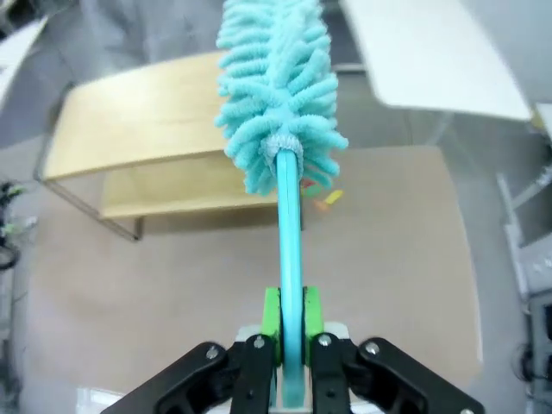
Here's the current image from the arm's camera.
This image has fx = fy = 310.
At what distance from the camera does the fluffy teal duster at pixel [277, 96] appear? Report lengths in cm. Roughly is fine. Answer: 14
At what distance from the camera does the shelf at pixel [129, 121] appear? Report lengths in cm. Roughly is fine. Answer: 42
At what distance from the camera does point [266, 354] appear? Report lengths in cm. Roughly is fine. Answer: 10
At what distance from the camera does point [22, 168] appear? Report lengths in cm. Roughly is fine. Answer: 194
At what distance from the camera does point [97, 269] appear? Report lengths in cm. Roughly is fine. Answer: 70
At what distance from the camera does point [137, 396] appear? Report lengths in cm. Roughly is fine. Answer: 8
